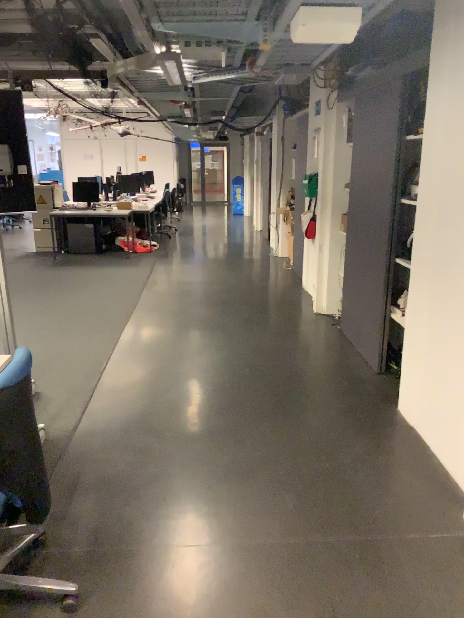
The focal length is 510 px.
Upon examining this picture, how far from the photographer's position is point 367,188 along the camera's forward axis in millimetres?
3953

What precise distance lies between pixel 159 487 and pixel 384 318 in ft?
6.48

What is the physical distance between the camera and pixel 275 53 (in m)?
2.95

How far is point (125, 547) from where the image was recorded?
2.08 m

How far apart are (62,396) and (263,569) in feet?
6.33

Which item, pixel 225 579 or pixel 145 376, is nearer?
pixel 225 579

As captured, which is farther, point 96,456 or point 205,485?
point 96,456

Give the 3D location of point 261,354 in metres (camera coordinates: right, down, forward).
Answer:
(0.24, 0.42, 4.13)

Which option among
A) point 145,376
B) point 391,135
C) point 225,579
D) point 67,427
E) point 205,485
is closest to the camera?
point 225,579

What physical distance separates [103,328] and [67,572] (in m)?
2.95

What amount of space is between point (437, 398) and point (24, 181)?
2.52 m

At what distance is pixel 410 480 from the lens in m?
2.49

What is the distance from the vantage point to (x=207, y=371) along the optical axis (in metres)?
3.81

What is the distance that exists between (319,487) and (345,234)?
262 cm

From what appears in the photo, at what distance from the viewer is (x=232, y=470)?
8.52 feet

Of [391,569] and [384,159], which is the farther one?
[384,159]

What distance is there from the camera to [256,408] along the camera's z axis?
128 inches

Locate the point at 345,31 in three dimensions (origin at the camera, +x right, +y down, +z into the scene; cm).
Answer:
(48, -113, 213)

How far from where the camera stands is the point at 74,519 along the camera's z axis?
223cm

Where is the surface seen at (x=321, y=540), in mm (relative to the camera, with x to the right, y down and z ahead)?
(374, 987, 2119)

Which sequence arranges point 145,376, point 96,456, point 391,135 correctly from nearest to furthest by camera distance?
point 96,456 → point 391,135 → point 145,376

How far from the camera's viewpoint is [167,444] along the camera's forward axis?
2.84 meters

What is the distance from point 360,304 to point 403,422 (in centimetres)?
131
